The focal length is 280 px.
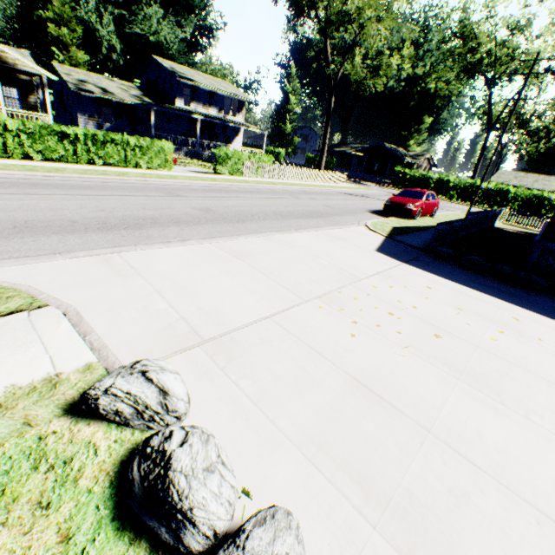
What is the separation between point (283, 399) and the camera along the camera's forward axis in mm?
3023

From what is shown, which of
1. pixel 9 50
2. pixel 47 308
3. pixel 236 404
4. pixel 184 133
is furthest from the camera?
pixel 184 133

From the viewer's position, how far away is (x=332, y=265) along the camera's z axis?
702 cm

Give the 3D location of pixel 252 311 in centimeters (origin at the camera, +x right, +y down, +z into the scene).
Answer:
(-40, 56, 451)

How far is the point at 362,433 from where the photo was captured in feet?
9.19

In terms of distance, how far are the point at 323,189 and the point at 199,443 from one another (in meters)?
24.6

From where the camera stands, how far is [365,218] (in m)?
14.6

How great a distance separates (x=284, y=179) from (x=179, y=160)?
10683mm

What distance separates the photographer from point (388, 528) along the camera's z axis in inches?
82.3

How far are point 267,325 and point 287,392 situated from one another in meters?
1.27

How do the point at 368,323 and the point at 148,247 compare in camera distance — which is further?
the point at 148,247

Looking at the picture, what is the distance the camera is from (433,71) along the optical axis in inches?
2372

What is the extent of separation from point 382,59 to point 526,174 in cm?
3644

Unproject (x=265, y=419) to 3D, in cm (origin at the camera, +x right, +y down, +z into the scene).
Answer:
(-12, 141, 277)

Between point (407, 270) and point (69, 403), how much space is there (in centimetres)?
773

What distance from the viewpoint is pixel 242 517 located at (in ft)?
6.51

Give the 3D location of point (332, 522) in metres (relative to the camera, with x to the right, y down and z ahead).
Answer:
(0.41, 1.83, 2.07)

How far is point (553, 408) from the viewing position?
358cm

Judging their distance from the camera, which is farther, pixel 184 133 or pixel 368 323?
pixel 184 133

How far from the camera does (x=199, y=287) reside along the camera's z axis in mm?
4863

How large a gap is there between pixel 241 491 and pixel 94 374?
1.86 metres

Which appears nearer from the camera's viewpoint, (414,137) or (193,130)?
(193,130)

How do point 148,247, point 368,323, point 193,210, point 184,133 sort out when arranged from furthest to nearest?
point 184,133
point 193,210
point 148,247
point 368,323
